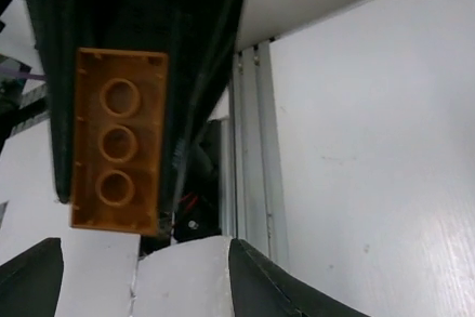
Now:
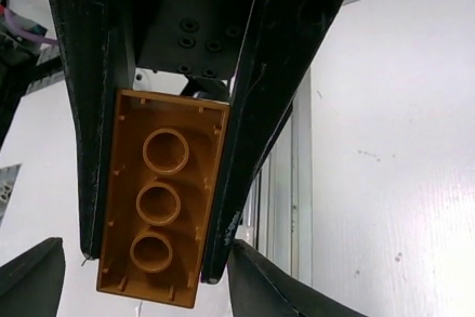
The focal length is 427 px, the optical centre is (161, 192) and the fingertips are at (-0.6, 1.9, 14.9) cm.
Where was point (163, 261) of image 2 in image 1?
[125, 194]
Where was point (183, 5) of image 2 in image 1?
[133, 0]
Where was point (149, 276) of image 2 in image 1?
[119, 213]
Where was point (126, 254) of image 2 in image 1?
[94, 193]
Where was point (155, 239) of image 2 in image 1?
[117, 175]
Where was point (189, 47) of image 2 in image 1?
[140, 31]
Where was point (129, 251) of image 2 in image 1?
[96, 188]
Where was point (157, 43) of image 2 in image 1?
[115, 33]
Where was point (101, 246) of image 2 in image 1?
[71, 183]
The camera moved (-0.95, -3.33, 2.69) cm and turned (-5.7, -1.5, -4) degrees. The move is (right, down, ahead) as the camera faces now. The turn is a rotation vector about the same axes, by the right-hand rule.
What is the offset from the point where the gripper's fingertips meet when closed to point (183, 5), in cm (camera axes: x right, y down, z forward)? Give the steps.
Same point in image 1: (133, 0)
Lens distortion: small
Corrected for the turn = (133, 0) rotated by (5.7, 1.5, 4) degrees = (159, -55)
Disparity in y = -55 − 5 = -60 px
Pixels from centre = -55 − 192 = -247 px
Depth = (focal length × move down − pixels from centre × move ahead) ÷ disparity = (427 × (-3.33) − (-247) × 2.69) ÷ (-60) = (-1421.91 − (-664.43)) ÷ (-60) = -757.48 ÷ (-60) = 12.6 cm
Right of the camera = (x − centre x) × depth ÷ focal length = (183 − 161) × 12.6 ÷ 427 = 0.6 cm
Down from the camera = (y − centre y) × depth ÷ focal length = (5 − 192) × 12.6 ÷ 427 = -5.5 cm
Offset = (right, down, depth) − fingertips = (0.6, -5.5, 12.6) − (-0.6, 1.9, 14.9) = (1.2, -7.4, -2.3) cm
Between the fingers? no
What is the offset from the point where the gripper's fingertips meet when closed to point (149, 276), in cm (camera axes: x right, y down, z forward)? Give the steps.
Same point in image 1: (119, 213)
Lens distortion: small
Corrected for the turn = (119, 213) rotated by (5.7, 1.5, 4) degrees = (130, 168)
Disparity in y = 168 − 276 = -108 px
Pixels from centre = 168 − 192 = -24 px
Depth = (focal length × move down − pixels from centre × move ahead) ÷ disparity = (427 × (-3.33) − (-24) × 2.69) ÷ (-108) = (-1421.91 − (-64.56)) ÷ (-108) = -1357.35 ÷ (-108) = 12.6 cm
Right of the camera = (x − centre x) × depth ÷ focal length = (149 − 161) × 12.6 ÷ 427 = -0.4 cm
Down from the camera = (y − centre y) × depth ÷ focal length = (276 − 192) × 12.6 ÷ 427 = 2.5 cm
Offset = (right, down, depth) − fingertips = (-0.4, 2.5, 12.6) − (-0.6, 1.9, 14.9) = (0.2, 0.6, -2.3) cm
Between the fingers? maybe
